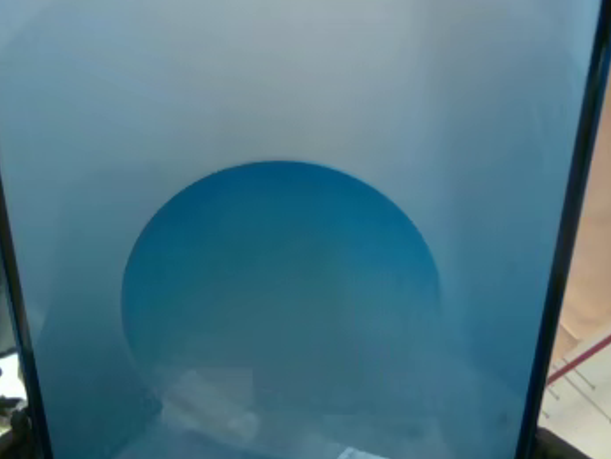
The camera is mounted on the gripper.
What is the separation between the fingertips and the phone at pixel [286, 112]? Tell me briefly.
The separation between the fingertips and the phone at pixel [286, 112] measures 5.7 cm.
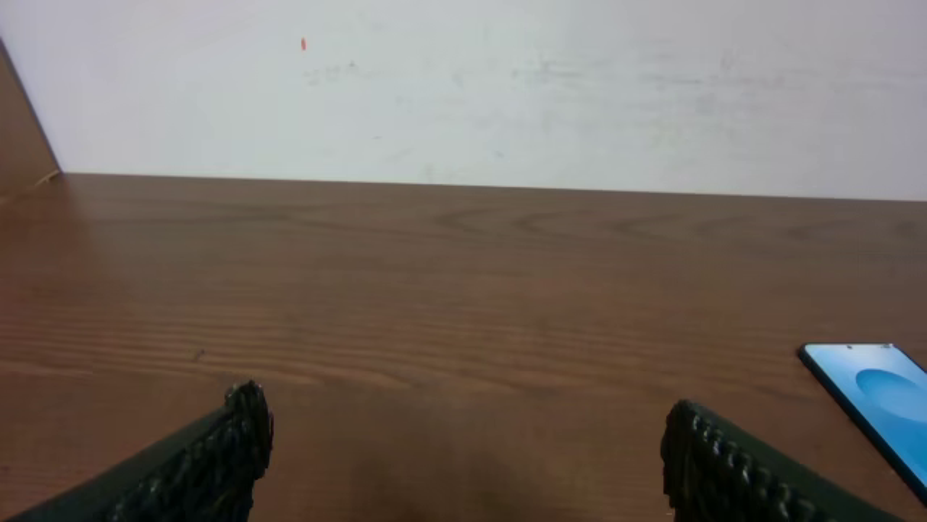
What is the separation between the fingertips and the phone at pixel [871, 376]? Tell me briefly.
The separation between the fingertips and the phone at pixel [871, 376] measures 36.7 cm.
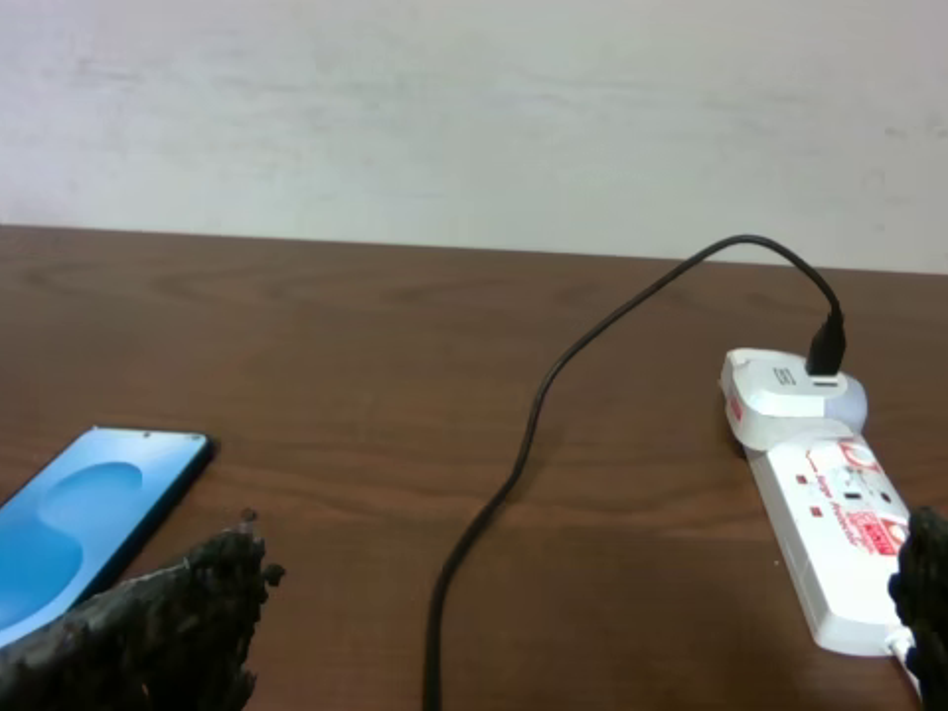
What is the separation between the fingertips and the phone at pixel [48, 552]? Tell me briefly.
The separation between the fingertips and the phone at pixel [48, 552] measures 29.8 cm.
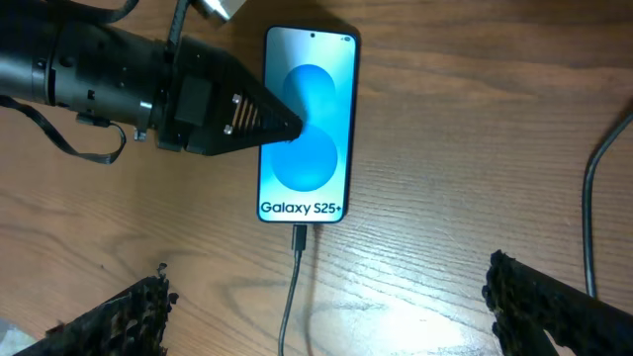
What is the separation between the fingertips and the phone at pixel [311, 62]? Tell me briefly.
The separation between the fingertips and the phone at pixel [311, 62] measures 20.6 cm.
